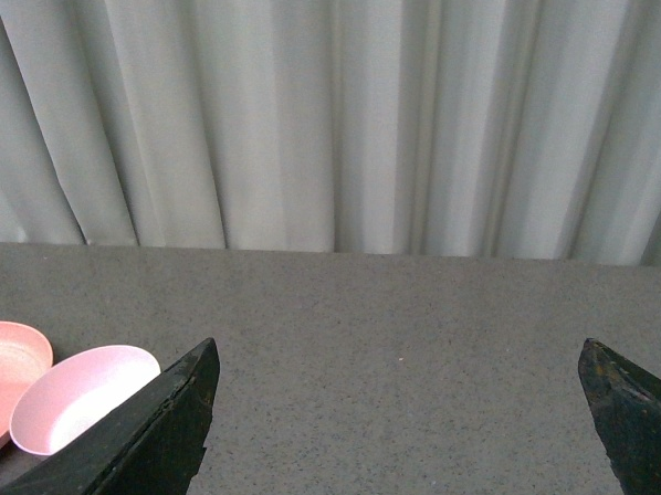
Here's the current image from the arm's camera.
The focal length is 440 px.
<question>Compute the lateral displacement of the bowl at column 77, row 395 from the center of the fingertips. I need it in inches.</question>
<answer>11.1in left</answer>
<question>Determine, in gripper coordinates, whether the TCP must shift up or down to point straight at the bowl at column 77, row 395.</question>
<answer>Down</answer>
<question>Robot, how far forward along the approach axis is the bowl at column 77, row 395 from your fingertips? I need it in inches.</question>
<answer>Around 8.8in</answer>
